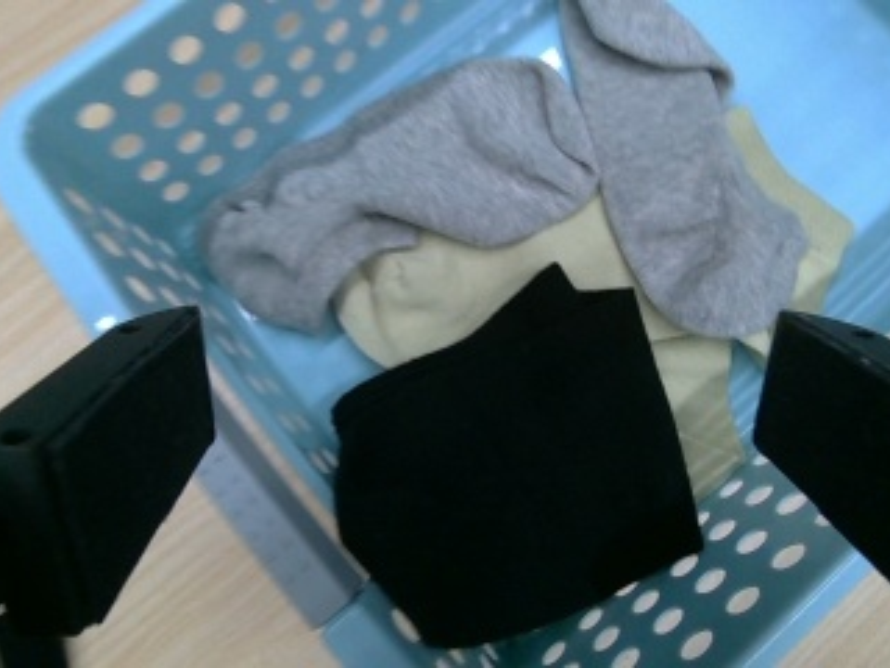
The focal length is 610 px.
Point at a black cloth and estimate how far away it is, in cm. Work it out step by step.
Pixel: (513, 491)
Edges: (451, 346), (585, 605)
Span in the image = sqrt((585 - 451)**2 + (605 - 346)**2) = 292 px
Physical span ~ 8.9 cm
Depth = focal length * physical span / span in the image = 610 * 8.9 / 292 = 18.6 cm
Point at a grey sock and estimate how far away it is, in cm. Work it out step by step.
Pixel: (460, 160)
Edges: (215, 272), (580, 113)
Span in the image = sqrt((580 - 215)**2 + (272 - 113)**2) = 398 px
Physical span ~ 14.3 cm
Depth = focal length * physical span / span in the image = 610 * 14.3 / 398 = 21.9 cm
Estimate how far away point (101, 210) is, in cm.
16.9
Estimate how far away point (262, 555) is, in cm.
13.0
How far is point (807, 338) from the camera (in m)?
0.085
